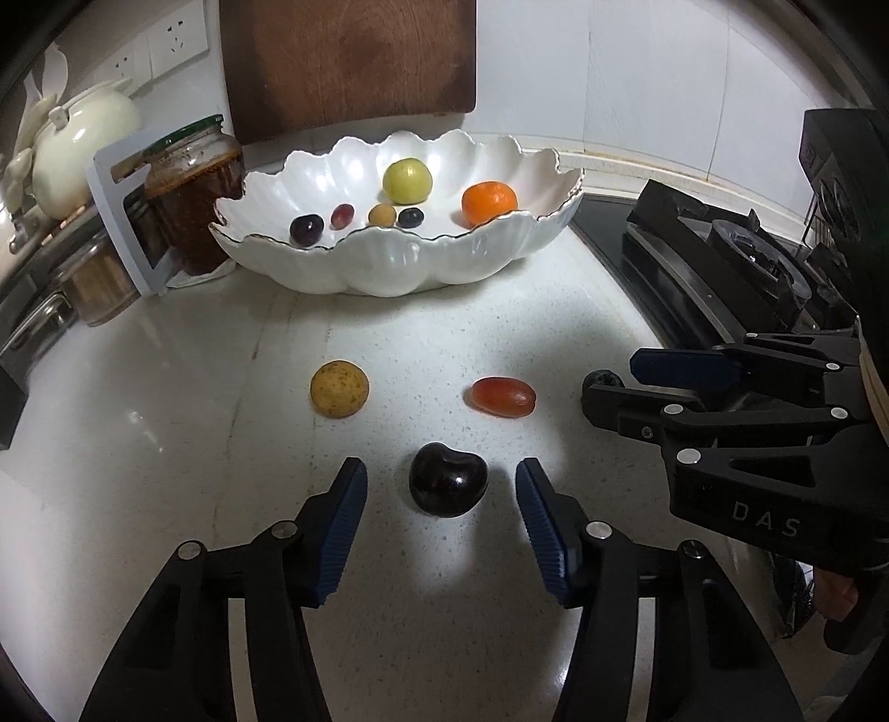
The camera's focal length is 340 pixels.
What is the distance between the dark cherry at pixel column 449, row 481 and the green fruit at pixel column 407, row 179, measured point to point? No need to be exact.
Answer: Straight line: 11 in.
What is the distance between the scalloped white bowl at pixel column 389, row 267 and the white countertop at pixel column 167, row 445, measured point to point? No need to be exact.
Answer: Straight line: 6 in.
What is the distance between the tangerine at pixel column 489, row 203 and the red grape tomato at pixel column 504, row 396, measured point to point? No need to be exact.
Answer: Straight line: 7 in.
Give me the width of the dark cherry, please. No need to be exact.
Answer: It measures about 1 in.
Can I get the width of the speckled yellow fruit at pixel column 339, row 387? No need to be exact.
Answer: It measures about 1 in.
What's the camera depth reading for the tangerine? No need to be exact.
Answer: 9 in or so.
